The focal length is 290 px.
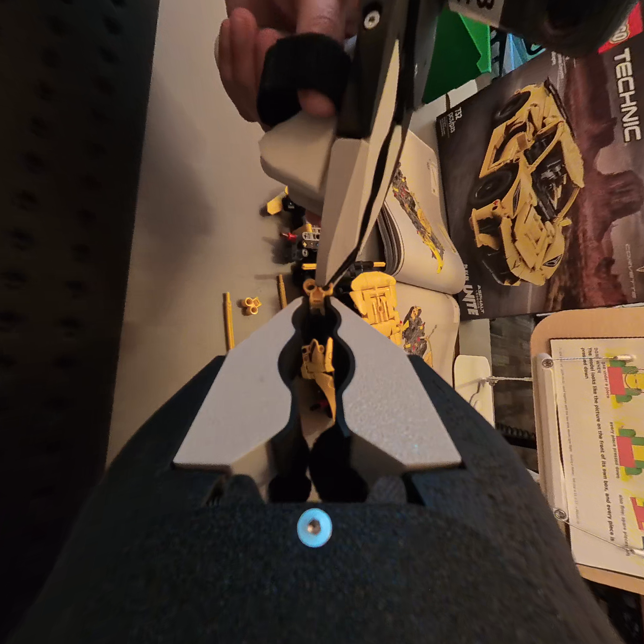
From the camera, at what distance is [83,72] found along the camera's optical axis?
0.573 ft

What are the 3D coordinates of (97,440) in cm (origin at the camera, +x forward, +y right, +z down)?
(16.4, -13.1, 6.9)

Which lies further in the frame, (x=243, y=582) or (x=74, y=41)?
(x=74, y=41)

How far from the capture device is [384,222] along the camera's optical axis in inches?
15.02

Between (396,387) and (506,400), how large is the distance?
3211 millimetres

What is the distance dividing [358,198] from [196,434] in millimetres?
115

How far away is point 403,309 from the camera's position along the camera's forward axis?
380 mm

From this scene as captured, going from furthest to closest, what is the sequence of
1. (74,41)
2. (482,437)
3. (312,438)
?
(312,438) → (74,41) → (482,437)

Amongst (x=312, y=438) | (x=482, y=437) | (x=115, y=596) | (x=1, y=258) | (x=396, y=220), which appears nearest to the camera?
(x=115, y=596)

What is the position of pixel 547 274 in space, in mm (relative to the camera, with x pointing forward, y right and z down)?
(441, 343, -71)

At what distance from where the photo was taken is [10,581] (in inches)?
5.18

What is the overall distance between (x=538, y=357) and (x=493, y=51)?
2.102 metres

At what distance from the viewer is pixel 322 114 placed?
0.131m

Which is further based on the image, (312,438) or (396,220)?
(396,220)

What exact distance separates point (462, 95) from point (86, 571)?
88.3 cm

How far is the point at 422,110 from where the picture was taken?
51.7 cm

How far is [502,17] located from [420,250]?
253 millimetres

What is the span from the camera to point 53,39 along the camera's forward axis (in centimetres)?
16.7

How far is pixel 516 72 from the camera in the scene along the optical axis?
0.457 m

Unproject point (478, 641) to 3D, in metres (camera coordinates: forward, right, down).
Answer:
(0.037, 0.021, 0.043)

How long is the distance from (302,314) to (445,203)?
0.525m

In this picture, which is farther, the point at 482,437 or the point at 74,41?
the point at 74,41

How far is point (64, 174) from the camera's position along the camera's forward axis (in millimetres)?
163
